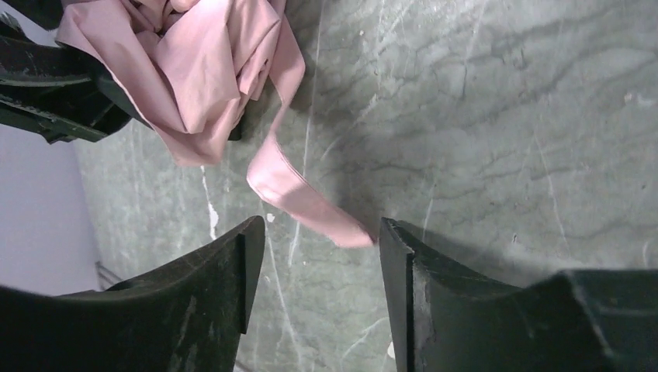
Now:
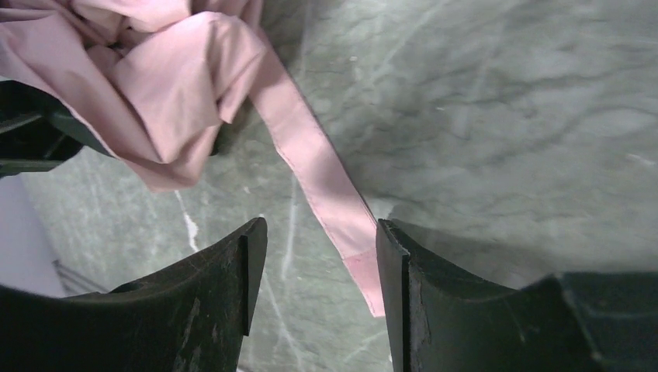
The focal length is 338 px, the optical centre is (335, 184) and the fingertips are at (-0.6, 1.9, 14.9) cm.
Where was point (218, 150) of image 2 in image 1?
[241, 136]
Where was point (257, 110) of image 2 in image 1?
[277, 92]
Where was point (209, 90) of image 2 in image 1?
[229, 59]
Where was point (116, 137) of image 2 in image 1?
[149, 105]
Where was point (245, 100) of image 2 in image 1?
[266, 79]
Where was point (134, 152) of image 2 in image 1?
[163, 120]
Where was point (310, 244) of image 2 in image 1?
[316, 225]
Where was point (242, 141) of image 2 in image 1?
[262, 124]
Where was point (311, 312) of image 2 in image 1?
[313, 301]
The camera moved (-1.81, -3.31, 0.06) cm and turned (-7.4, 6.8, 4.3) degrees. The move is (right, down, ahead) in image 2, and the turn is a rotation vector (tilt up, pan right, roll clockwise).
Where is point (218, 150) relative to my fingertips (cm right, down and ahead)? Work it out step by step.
Same point in image 1: (241, 136)
Lens distortion: small
Corrected for the turn = (241, 136) rotated by (7.4, -6.8, -4.3) degrees = (188, 97)
Parallax in y = 97 - 150 = -53 px
Pixels from centre = 97 - 184 = -87 px
Depth = (focal length * move down - pixels from centre * move ahead) / parallax = (338 * (-3.31) - (-87) * 0.06) / (-53) = (-1118.78 - (-5.22)) / (-53) = -1113.56 / (-53) = 21.0 cm
Right of the camera = (x - centre x) * depth / focal length = (218 - 335) * 21.0 / 338 = -7.3 cm
Down from the camera = (y - centre y) * depth / focal length = (150 - 184) * 21.0 / 338 = -2.1 cm
From the fingertips = (right, down, depth) - fingertips = (-7.3, -2.1, 21.0) - (-0.6, 1.9, 14.9) = (-6.7, -4.0, 6.1) cm
Between the fingers? no
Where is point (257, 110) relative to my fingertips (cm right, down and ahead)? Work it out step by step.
Same point in image 1: (277, 92)
Lens distortion: small
Corrected for the turn = (277, 92) rotated by (7.4, -6.8, -4.3) degrees = (222, 46)
Parallax in y = 46 - 110 = -64 px
Pixels from centre = 46 - 184 = -138 px
Depth = (focal length * move down - pixels from centre * move ahead) / parallax = (338 * (-3.31) - (-138) * 0.06) / (-64) = (-1118.78 - (-8.28)) / (-64) = -1110.5 / (-64) = 17.4 cm
Right of the camera = (x - centre x) * depth / focal length = (257 - 335) * 17.4 / 338 = -4.0 cm
Down from the camera = (y - centre y) * depth / focal length = (110 - 184) * 17.4 / 338 = -3.8 cm
From the fingertips = (right, down, depth) - fingertips = (-4.0, -3.8, 17.4) - (-0.6, 1.9, 14.9) = (-3.4, -5.7, 2.5) cm
Between the fingers? no
